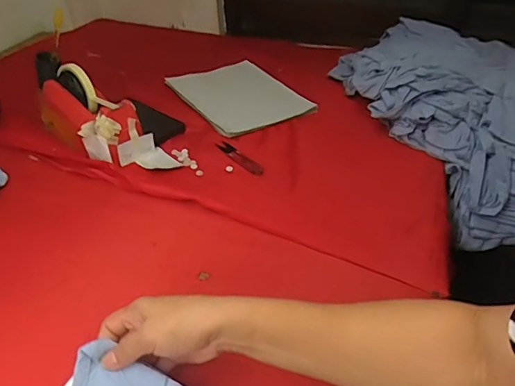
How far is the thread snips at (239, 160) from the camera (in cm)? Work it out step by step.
Opposite edges: (216, 143), (262, 174)
Physical size ≈ 9.1 cm
Apparent size = √((262 − 216)² + (174 − 143)²) = 55 px
Focal length ≈ 470 px
Depth = focal length × physical size ÷ apparent size = 470 × 9.1 ÷ 55 = 77.8 cm
